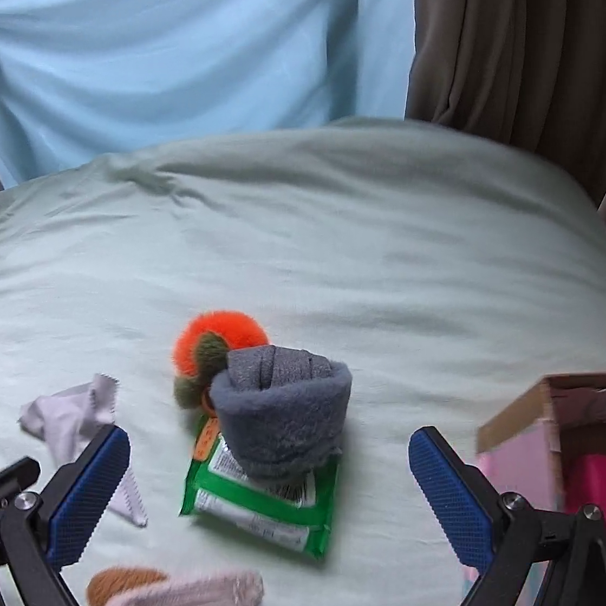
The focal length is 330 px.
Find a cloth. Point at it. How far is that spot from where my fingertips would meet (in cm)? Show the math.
Where the fingertips would meet: pixel (269, 427), depth ≈ 12.9 cm
Cloth: pixel (279, 403), depth ≈ 17.3 cm
Forward = object depth - fingertip depth = 17.3 - 12.9 = 4.4 cm
Right of the fingertips ≈ 0.6 cm
Down from the fingertips ≈ -0.1 cm
Distance = sqrt(forward^2 + right^2 + down^2) = sqrt(4.4^2 + 0.6^2 + (-0.1)^2) = 4.4 cm
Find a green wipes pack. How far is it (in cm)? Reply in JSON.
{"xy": [291, 515], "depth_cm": 18.1}
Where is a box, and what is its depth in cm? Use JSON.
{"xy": [526, 447], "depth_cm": 14.3}
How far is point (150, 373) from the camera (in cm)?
28.1
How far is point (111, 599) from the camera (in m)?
0.141
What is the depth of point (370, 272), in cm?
31.6
